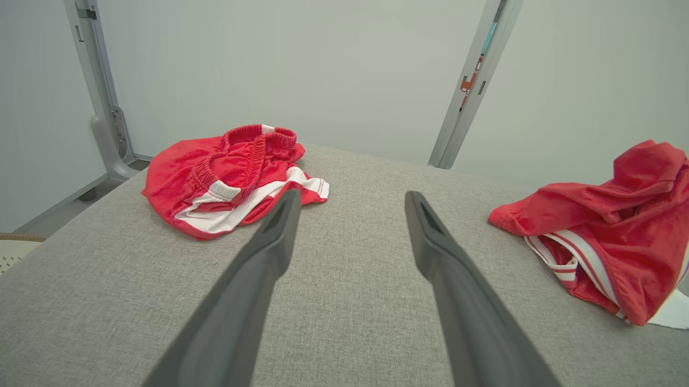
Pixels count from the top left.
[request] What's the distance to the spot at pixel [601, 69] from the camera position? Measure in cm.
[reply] 61.3
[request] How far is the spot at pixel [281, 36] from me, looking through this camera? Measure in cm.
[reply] 64.9
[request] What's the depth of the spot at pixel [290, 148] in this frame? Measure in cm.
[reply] 33.8
